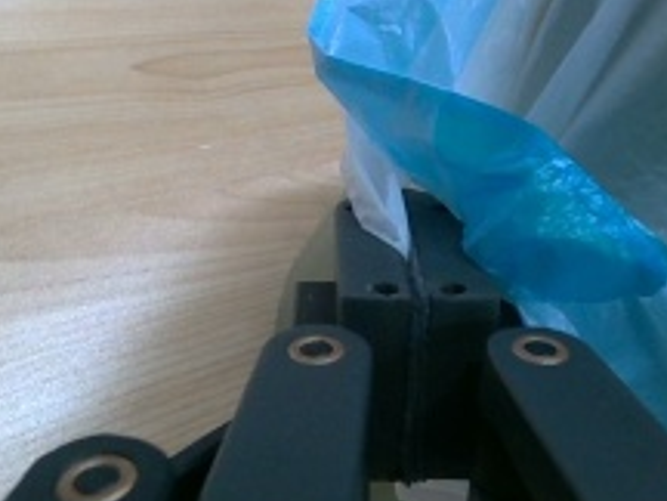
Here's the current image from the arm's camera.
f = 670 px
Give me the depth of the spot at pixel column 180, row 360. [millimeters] 197 millimeters
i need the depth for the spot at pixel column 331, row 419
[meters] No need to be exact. 0.07 meters
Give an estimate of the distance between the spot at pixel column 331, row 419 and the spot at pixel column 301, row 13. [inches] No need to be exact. 10 inches
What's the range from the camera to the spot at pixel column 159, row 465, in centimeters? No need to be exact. 6 centimeters
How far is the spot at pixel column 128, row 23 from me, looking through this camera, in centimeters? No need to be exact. 25 centimeters
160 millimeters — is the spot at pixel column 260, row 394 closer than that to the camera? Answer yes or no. yes
